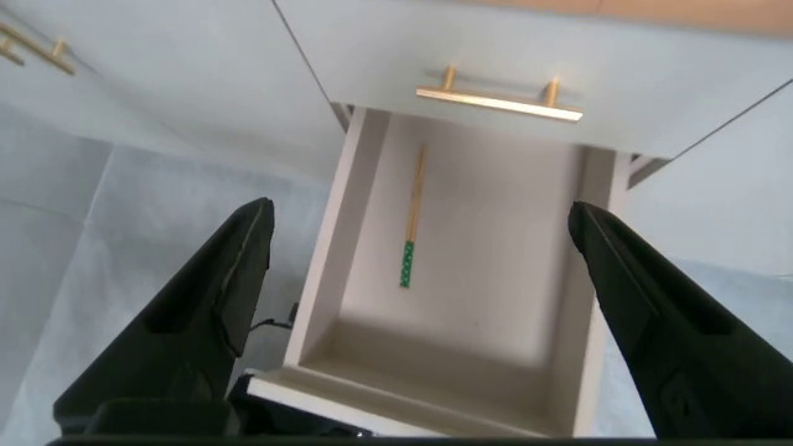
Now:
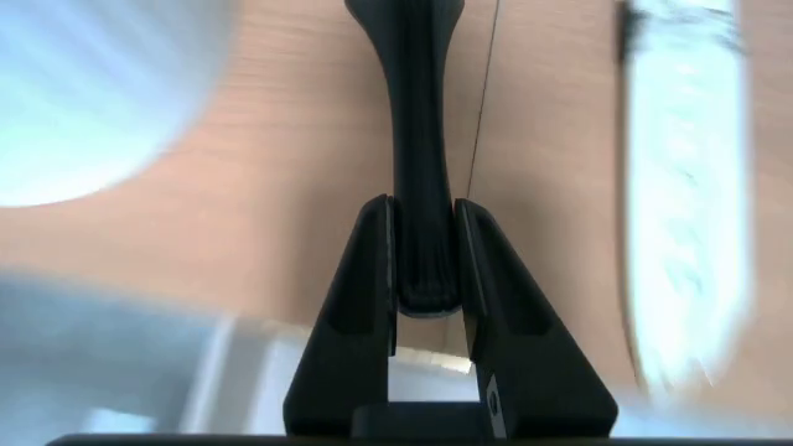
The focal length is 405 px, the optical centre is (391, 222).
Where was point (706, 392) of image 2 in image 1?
[776, 25]
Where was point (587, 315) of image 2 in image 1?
out of view
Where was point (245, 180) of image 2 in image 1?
out of view
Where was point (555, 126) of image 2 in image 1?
out of view
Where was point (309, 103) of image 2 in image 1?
out of view
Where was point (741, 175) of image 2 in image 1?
out of view
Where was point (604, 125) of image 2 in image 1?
out of view
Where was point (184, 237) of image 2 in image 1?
out of view
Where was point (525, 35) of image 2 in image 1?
out of view
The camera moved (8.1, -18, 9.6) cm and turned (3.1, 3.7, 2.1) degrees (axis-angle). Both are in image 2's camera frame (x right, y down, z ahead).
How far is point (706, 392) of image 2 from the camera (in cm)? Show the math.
Match in image 1: (776, 25)
Lens distortion: small
Without the rotation = (776, 25) rotated by (-3.1, -3.7, -2.1) degrees = (714, 49)
Parallax in y = 49 - 392 = -343 px
Pixels from centre = 49 - 222 = -173 px
Depth = (focal length * move down - pixels from centre * move ahead) / parallax = (405 * (-18) - (-173) * 9.6) / (-343) = (-7290 - (-1660.8)) / (-343) = -5629.2 / (-343) = 16.4 cm
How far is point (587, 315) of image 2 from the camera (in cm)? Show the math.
Match in image 1: out of view, so can't triangulate
Depth by eye ~ 17.0 cm
